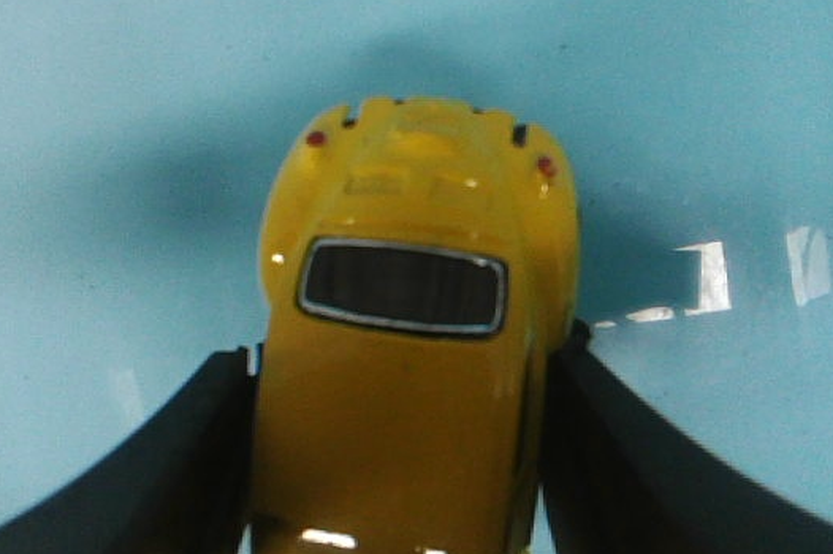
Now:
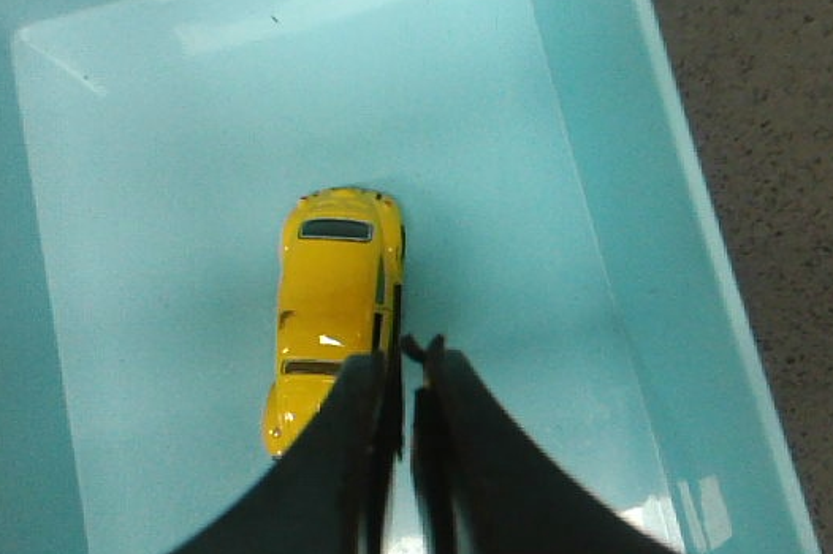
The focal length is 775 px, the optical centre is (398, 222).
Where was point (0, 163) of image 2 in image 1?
out of view
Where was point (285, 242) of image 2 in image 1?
moved
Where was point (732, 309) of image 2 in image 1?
out of view
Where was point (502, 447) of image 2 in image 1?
on the gripper
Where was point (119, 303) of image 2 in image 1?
[19, 270]
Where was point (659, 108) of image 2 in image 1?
out of view
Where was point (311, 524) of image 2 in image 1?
on the gripper
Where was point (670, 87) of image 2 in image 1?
out of view
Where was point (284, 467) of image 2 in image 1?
on the gripper
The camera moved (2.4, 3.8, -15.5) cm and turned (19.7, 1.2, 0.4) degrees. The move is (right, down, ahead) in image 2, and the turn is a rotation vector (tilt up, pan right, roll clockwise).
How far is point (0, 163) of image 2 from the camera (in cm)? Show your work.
In image 1: out of view, so can't triangulate
Estimated depth ~ 31.0 cm
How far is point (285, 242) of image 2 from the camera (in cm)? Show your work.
In image 1: it moved, so can't triangulate
Estimated depth ~ 28.5 cm
